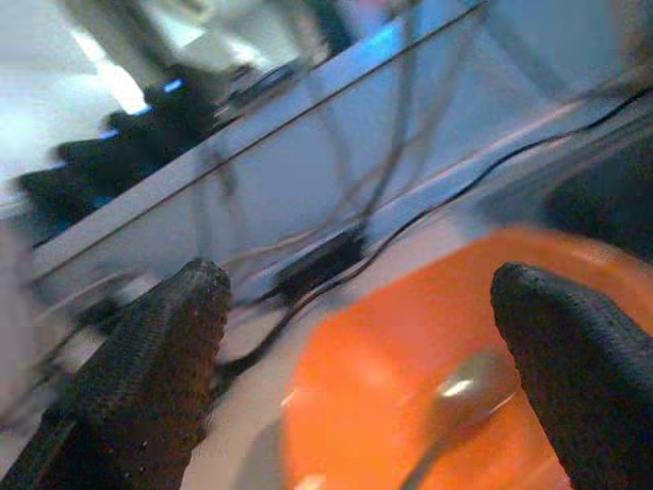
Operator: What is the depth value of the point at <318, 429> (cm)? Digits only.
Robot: 23.8
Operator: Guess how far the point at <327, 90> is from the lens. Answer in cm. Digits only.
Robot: 50.3
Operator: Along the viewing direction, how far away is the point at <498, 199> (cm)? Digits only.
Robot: 47.8
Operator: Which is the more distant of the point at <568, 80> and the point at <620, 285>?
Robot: point at <568, 80>
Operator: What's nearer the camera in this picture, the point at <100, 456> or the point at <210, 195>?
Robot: point at <100, 456>
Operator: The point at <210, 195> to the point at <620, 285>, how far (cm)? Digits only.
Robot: 49.0
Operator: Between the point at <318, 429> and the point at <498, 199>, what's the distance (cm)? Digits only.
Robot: 35.5
